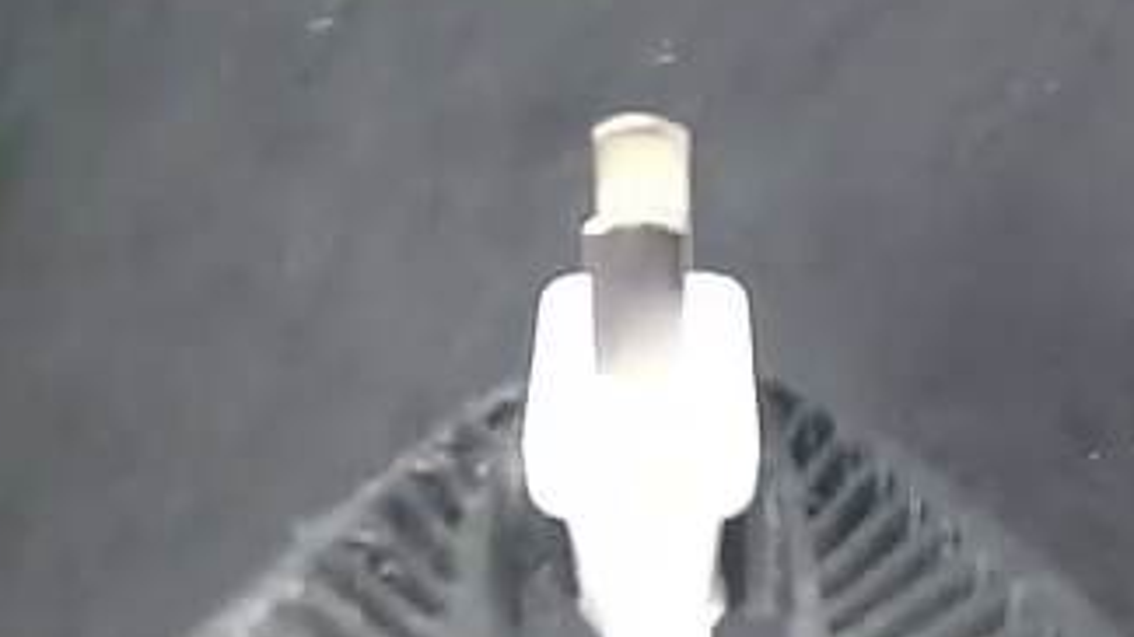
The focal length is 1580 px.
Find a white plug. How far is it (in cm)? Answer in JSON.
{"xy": [645, 358], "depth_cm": 11.3}
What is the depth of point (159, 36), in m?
0.163
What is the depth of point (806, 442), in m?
0.121
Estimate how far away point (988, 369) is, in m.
0.165
